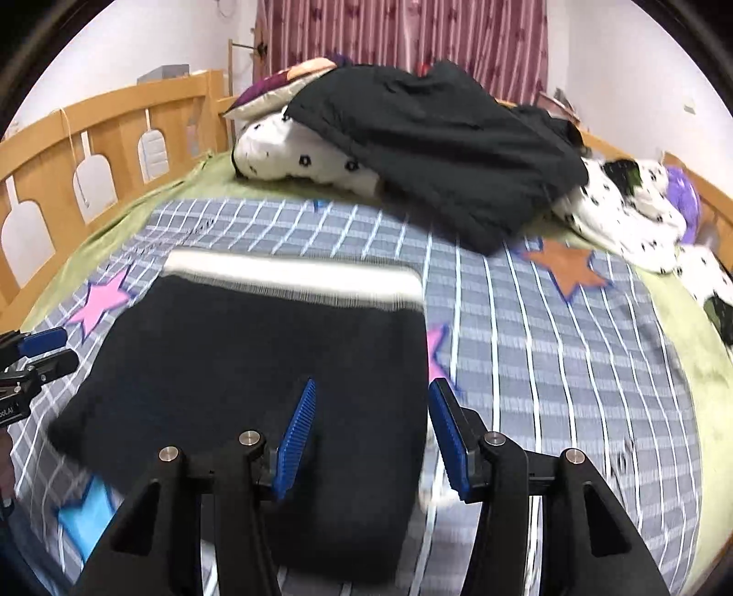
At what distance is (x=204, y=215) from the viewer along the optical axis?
0.451 m

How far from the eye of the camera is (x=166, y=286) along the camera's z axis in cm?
25.1

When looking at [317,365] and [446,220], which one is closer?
[317,365]

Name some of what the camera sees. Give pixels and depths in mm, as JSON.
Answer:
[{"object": "pants", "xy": [256, 367], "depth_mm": 188}]

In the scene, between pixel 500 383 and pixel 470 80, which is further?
pixel 470 80

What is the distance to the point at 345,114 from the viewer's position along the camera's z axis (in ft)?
1.273

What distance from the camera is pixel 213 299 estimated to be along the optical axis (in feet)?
0.775

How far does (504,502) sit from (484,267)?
0.360m

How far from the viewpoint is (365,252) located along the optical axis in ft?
1.250

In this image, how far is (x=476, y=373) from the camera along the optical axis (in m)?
0.247

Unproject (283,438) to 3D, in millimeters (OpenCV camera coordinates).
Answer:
(-26, 38, 75)

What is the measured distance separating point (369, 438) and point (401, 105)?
0.479 m

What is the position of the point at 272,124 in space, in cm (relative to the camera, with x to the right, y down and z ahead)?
(-21.5, -40.8, 48.9)

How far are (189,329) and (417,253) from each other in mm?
296

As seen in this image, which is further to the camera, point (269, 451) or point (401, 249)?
point (401, 249)

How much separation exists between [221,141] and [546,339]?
122.7 cm

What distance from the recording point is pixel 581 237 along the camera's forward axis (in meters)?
0.498

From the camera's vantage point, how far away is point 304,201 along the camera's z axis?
452 mm
